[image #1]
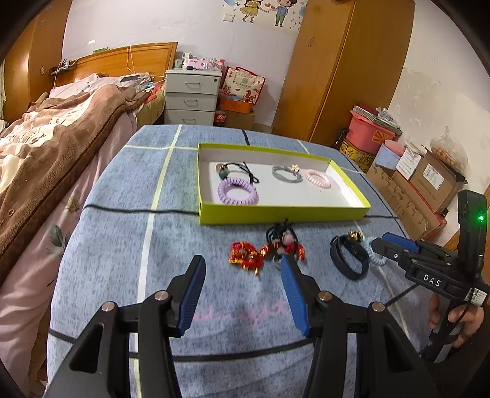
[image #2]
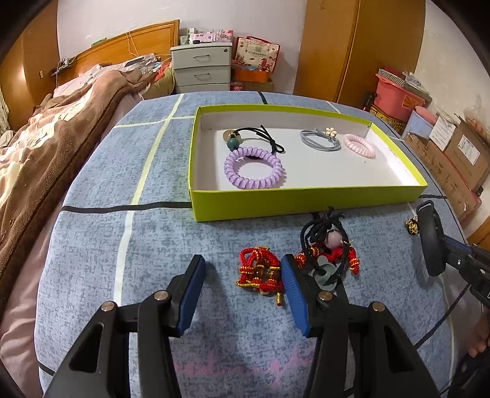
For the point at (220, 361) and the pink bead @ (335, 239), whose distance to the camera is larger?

pink bead @ (335, 239)

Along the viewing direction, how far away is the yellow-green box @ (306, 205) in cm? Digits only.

13.9

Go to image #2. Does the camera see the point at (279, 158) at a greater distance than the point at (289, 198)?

yes

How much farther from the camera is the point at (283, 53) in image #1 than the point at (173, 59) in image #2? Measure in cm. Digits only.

41.0

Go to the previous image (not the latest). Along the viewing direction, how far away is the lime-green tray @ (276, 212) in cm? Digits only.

22.2

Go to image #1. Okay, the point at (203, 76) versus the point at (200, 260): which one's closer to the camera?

point at (200, 260)

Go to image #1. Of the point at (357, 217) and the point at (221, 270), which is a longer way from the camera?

point at (357, 217)

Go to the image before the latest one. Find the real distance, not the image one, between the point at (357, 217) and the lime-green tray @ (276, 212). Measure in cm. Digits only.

16.9

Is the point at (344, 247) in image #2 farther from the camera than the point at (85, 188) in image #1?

no

